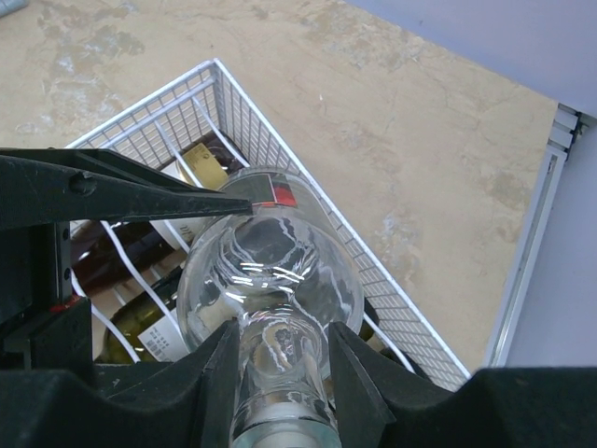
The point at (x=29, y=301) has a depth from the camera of 0.16 metres.
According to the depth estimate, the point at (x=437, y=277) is 0.46 metres from the camera.
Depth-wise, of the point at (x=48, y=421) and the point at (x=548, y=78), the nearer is the point at (x=48, y=421).
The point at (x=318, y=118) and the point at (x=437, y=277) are 0.23 metres apart.
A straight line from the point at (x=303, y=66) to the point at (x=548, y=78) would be 0.32 metres long.
